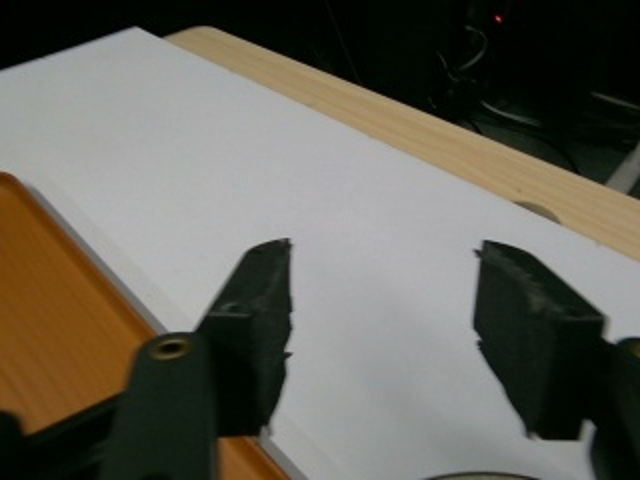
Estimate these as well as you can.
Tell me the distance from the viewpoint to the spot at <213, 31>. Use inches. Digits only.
24
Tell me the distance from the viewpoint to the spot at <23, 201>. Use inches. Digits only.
13
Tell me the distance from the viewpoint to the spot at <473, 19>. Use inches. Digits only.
59
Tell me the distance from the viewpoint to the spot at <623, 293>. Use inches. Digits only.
10
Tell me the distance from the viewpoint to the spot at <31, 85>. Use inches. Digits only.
19
